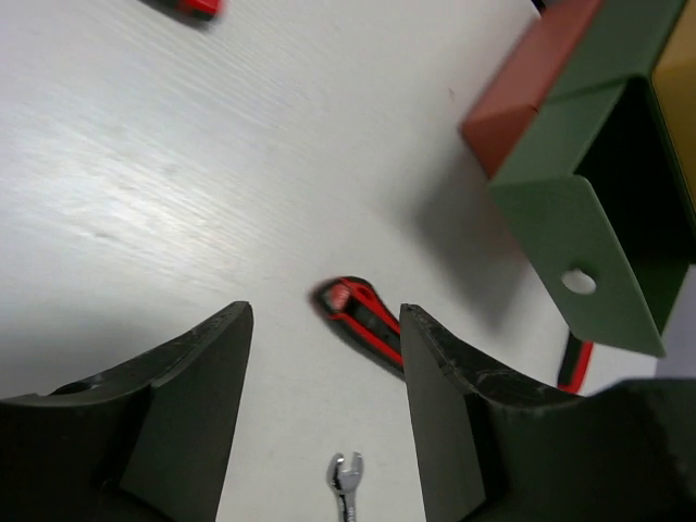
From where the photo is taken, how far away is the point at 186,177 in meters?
0.25

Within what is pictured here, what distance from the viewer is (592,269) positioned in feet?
0.94

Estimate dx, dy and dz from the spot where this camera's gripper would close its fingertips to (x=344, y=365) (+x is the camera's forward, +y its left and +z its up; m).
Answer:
(0.165, -0.009, -0.058)

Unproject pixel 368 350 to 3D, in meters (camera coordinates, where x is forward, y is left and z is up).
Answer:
(0.327, -0.022, -0.066)

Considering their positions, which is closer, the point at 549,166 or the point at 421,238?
the point at 549,166

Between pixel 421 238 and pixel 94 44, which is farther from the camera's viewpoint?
pixel 421 238

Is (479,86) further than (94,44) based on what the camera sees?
Yes

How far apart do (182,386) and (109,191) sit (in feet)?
0.58

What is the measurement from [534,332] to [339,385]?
10.32 inches

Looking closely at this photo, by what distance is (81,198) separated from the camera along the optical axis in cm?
21.6

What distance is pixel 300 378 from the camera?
29.3 centimetres

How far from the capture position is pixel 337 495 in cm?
31.3

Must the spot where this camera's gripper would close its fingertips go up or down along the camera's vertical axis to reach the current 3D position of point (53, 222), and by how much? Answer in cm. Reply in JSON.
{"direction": "up", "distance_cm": 3.8}

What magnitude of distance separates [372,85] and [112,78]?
182mm

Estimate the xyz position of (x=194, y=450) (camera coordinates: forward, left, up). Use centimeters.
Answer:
(9.4, 3.2, -4.1)

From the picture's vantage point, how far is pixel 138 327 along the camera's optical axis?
23.3cm

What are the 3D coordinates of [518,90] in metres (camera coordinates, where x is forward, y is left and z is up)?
(0.362, -0.152, 0.149)

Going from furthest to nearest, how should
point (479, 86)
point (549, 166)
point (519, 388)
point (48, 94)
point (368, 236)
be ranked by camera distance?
point (479, 86)
point (368, 236)
point (549, 166)
point (48, 94)
point (519, 388)

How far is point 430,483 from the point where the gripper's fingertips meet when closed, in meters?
0.07

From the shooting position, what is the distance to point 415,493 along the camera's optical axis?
14.19 inches

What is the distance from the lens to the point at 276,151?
0.919 feet

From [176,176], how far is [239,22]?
0.11 m

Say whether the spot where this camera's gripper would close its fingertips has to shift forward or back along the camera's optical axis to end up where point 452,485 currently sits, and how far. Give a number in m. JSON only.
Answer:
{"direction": "back", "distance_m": 0.070}

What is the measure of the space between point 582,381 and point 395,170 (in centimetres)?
35.3

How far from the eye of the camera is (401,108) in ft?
1.13

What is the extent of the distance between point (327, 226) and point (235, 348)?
0.609 ft

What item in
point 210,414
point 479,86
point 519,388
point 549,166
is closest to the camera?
point 519,388
